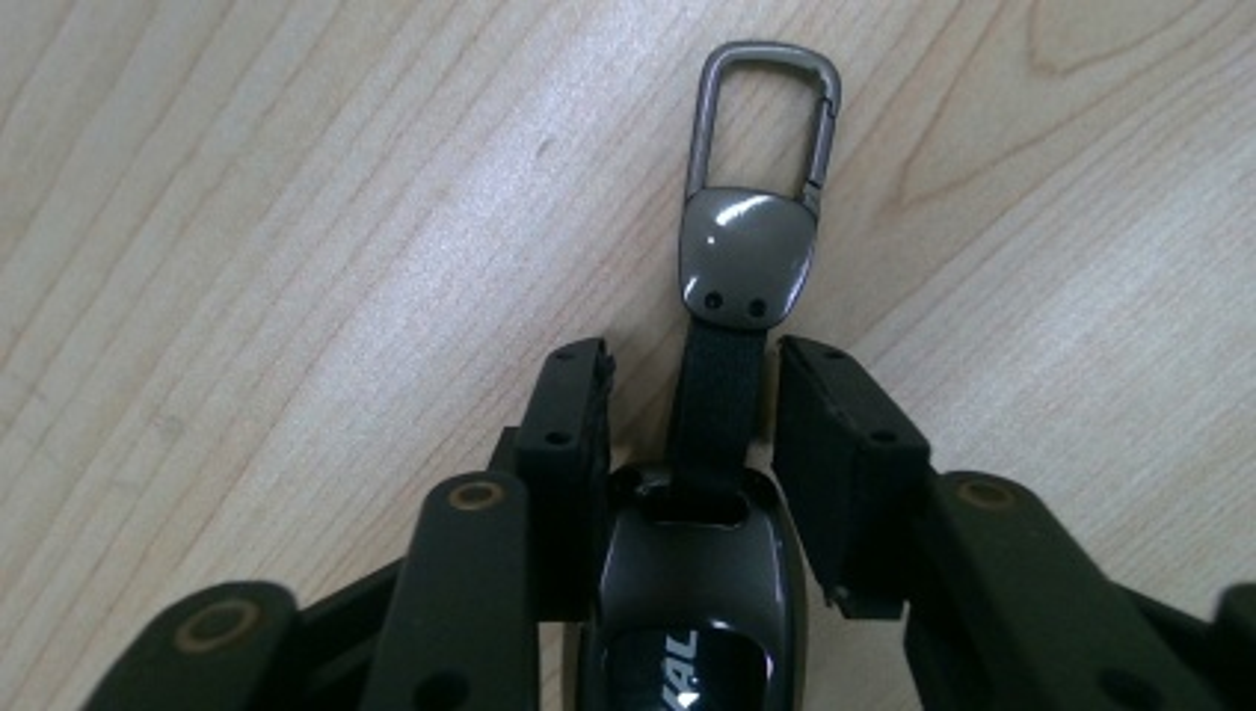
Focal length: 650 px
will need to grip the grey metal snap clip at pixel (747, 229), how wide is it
0.021 meters
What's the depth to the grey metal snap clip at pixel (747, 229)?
0.085 meters
